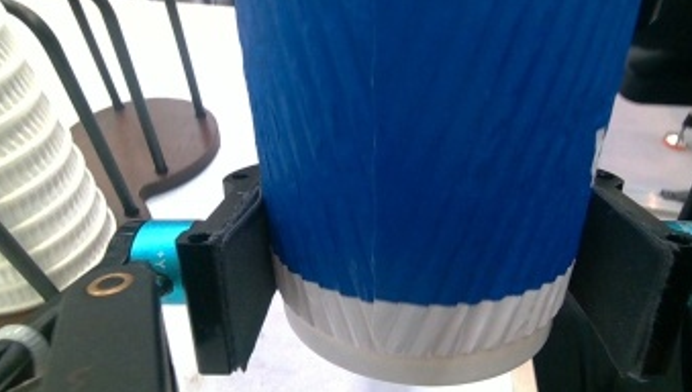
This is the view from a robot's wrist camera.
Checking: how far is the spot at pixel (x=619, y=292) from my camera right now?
78 millimetres
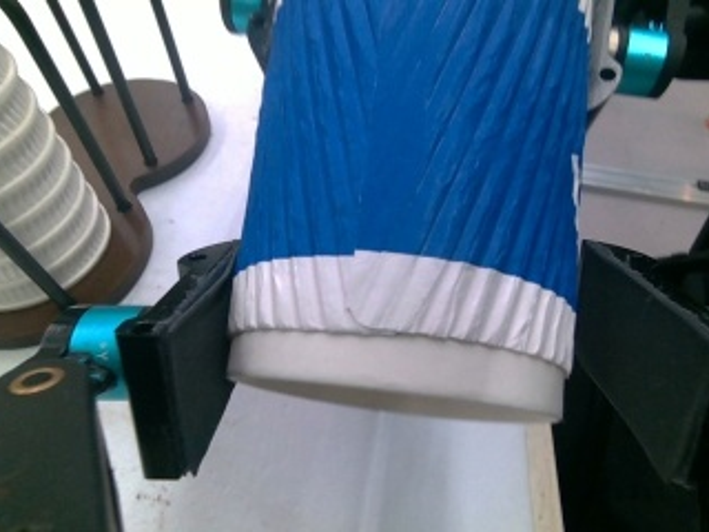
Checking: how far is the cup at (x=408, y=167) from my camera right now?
70 millimetres
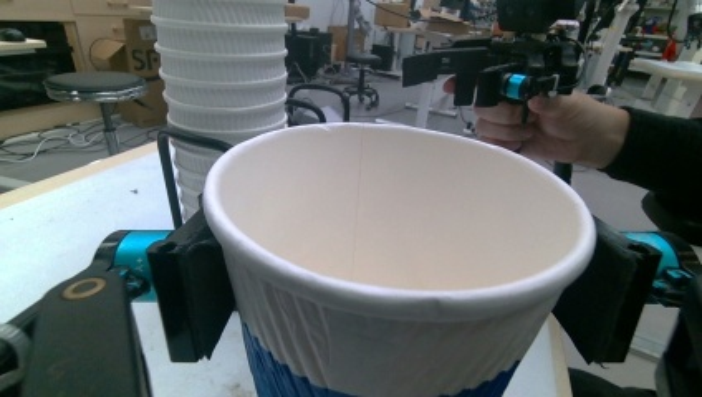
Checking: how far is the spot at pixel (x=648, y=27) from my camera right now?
3422 millimetres
